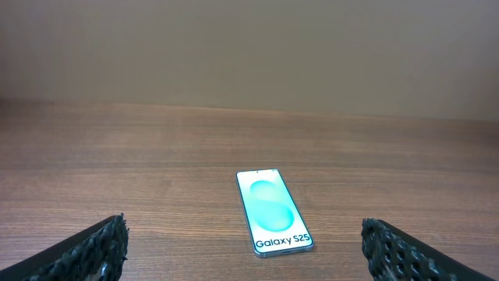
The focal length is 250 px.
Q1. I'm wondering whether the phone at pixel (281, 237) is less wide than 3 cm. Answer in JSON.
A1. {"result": false}

